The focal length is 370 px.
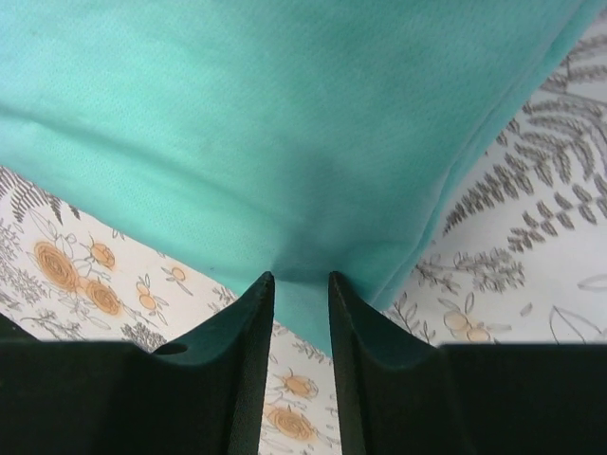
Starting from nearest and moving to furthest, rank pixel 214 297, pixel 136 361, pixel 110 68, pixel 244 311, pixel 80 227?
pixel 136 361, pixel 244 311, pixel 110 68, pixel 214 297, pixel 80 227

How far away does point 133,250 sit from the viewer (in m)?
0.21

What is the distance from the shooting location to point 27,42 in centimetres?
12.9

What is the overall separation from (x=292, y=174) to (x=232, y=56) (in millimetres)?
39

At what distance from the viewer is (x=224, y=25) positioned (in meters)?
0.10

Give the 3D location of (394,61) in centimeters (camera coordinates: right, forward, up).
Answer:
(2.3, 9.4, 4.3)

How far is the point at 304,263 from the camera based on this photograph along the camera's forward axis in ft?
0.48

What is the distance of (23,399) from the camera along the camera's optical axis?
3.1 cm

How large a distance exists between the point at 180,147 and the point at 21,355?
10.5cm

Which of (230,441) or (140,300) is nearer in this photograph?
(230,441)

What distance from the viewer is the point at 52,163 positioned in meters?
0.16

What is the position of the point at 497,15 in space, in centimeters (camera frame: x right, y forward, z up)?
(4.4, 8.4, 4.9)

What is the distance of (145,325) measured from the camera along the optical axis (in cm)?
24.1

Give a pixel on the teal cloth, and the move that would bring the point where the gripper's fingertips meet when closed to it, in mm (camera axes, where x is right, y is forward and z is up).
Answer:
[285, 114], offset (-4, -38, 54)

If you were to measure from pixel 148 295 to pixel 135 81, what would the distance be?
0.459ft

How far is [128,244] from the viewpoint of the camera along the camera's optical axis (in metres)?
0.21

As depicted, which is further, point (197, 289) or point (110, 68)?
point (197, 289)

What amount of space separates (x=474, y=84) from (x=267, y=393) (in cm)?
19.6
